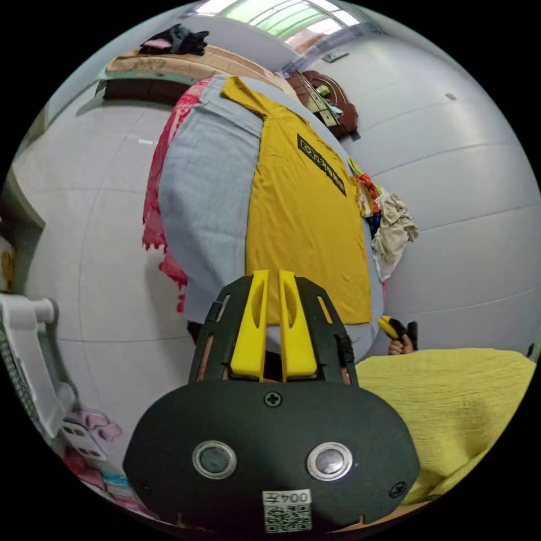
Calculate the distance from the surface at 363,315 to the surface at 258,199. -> The segment joining the surface at 363,315 and the surface at 258,199 has a length of 0.489 m.
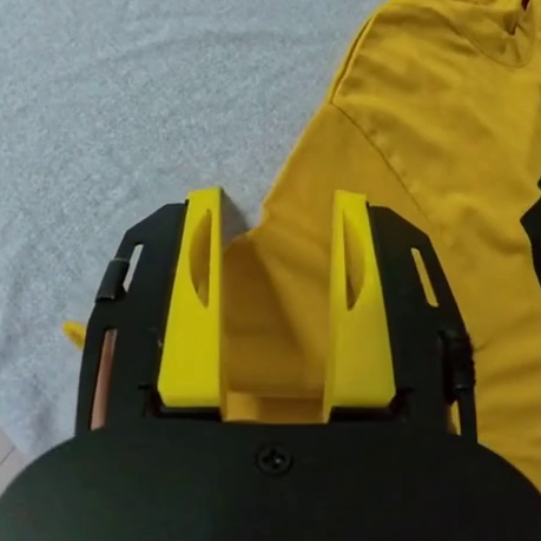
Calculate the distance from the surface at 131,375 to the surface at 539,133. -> The segment joining the surface at 131,375 and the surface at 539,133 has a length of 0.337 m.
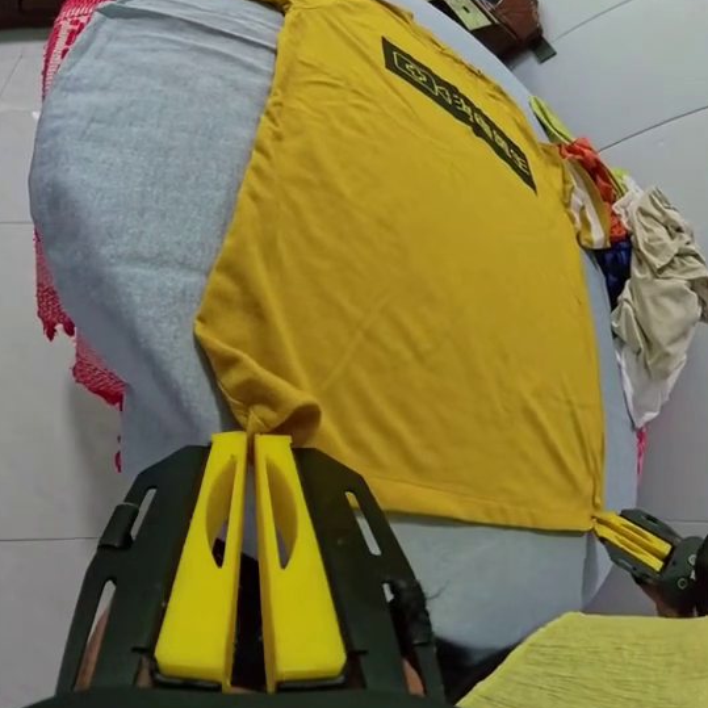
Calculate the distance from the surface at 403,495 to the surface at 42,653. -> The segment joining the surface at 403,495 and the surface at 42,653 has a length of 1.037 m.
